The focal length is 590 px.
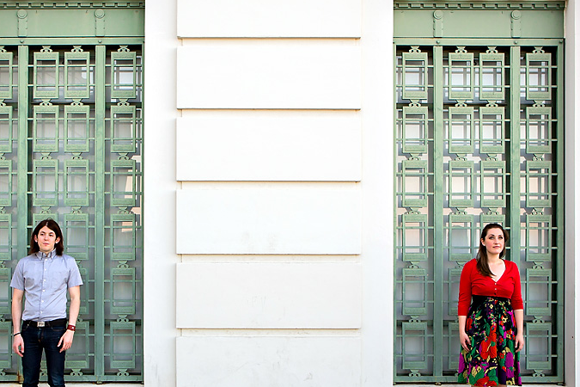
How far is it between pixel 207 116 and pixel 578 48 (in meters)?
3.51

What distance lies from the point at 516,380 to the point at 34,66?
529cm

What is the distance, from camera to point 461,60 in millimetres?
5869

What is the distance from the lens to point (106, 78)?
19.0ft

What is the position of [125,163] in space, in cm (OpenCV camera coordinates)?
(-160, -29, 567)

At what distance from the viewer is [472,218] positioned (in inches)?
228

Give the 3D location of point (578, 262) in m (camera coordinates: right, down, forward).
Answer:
(2.67, 0.64, 5.54)

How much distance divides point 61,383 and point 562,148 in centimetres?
511

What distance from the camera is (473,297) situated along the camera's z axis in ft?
16.9

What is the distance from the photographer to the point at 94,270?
18.5 ft

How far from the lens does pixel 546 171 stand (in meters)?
5.85

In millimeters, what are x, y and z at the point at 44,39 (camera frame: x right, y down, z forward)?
(-2392, -1491, 5722)

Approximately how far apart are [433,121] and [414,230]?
1076mm

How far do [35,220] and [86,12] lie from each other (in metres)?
2.08

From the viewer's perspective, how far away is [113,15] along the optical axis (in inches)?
226

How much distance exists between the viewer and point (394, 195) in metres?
5.73

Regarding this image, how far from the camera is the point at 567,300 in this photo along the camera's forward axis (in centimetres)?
566

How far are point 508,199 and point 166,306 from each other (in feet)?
11.3
